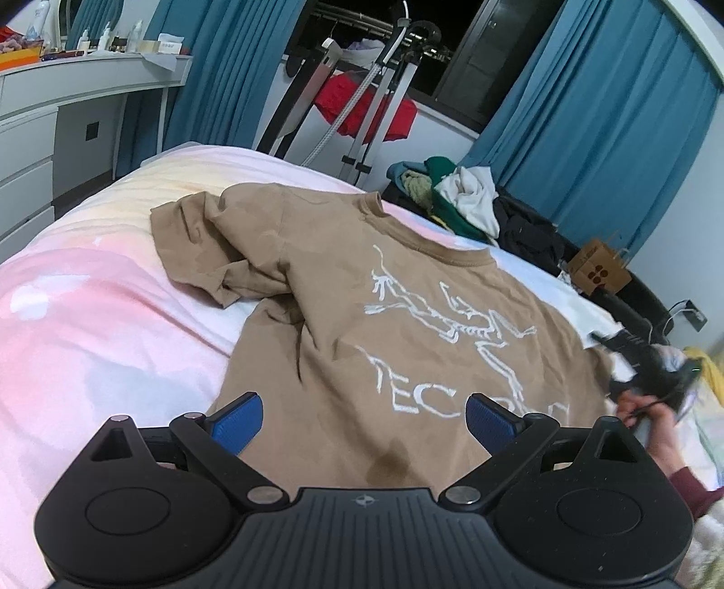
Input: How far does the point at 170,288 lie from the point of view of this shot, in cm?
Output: Approx. 24.2 cm
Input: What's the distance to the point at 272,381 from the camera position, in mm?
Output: Approx. 222 mm
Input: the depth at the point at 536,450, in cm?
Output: Approx. 6.9 cm
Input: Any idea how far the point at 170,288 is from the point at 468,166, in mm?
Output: Approx. 1687 mm
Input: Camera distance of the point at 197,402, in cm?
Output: Approx. 18.7 cm
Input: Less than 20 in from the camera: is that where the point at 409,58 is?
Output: No
